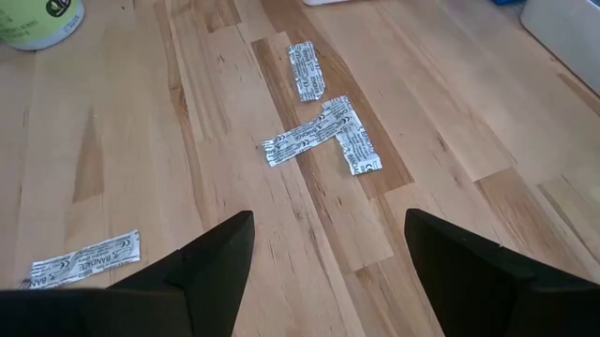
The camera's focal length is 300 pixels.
For this image, determine the depth of the crossed sachets at (318, 133).
Answer:
29.1 cm
Estimate the distance from the camera to point (264, 293).
Answer:
23.4 cm
Check whether point (515, 51) lies at a greater depth than point (325, 202).
Answer:
yes
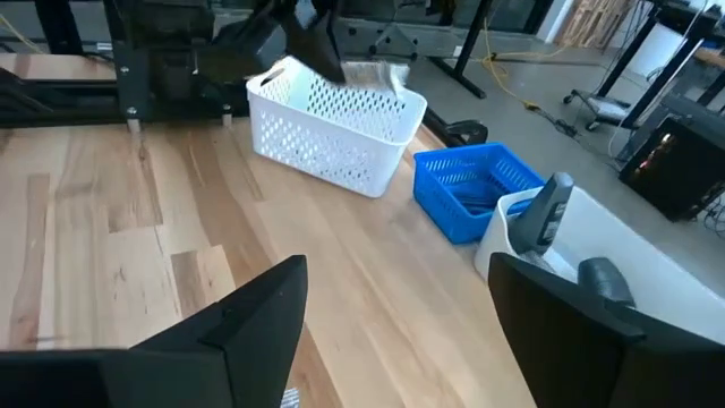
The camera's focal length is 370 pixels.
For this image, determine the depth of point (300, 202).
Answer:
41.1 cm
Estimate the distance from the camera to point (597, 101).
Answer:
317.2 cm
Check whether point (281, 258) lies at a greater depth than point (503, 111).
Answer:
no
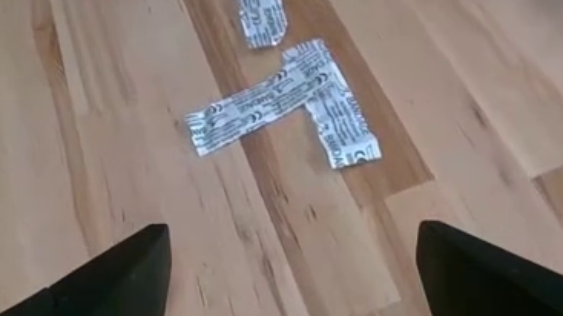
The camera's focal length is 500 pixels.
For this image, determine the depth of the table at (493, 109).
Answer:
28.3 cm
Estimate the distance from the camera to the sachets at (286, 94).
Answer:
29.3 cm
